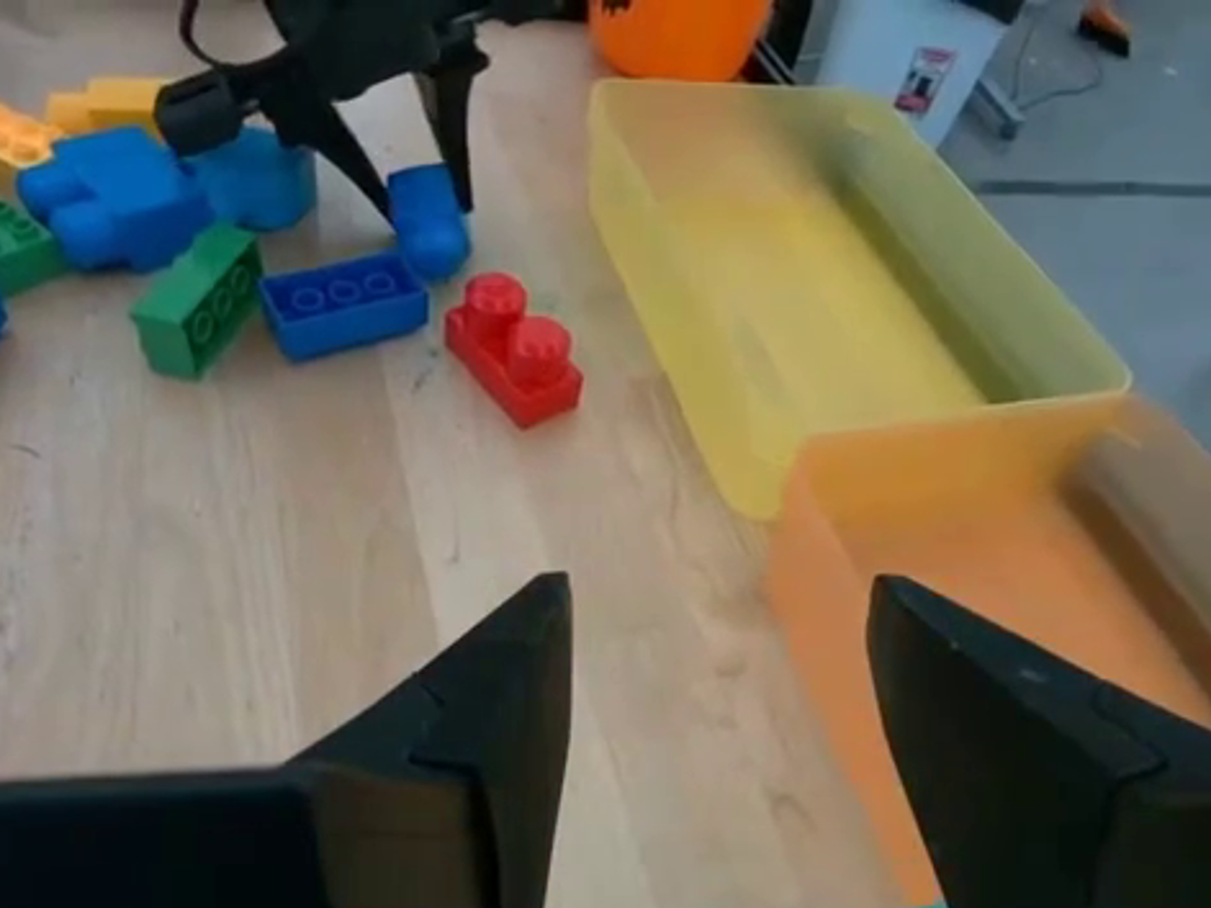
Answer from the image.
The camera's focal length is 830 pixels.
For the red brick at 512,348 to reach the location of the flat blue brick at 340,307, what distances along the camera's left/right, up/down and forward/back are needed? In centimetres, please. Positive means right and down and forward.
[-7.5, -1.9, +0.8]
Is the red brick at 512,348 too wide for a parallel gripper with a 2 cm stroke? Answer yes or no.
Yes
